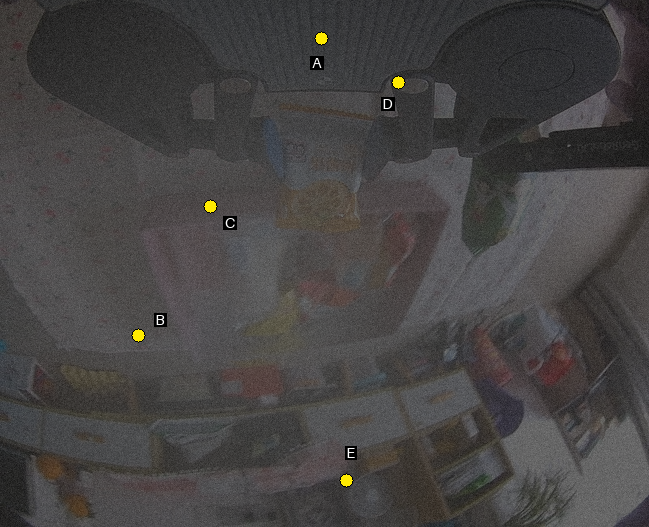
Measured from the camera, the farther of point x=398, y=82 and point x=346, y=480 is point x=346, y=480.
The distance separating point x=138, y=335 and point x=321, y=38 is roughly 394 millimeters.
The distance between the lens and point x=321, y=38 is 44 millimeters.
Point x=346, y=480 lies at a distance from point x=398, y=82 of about 1303 millimeters.
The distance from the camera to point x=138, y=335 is 322 millimeters.
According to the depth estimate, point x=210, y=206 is 211 millimeters from the camera.
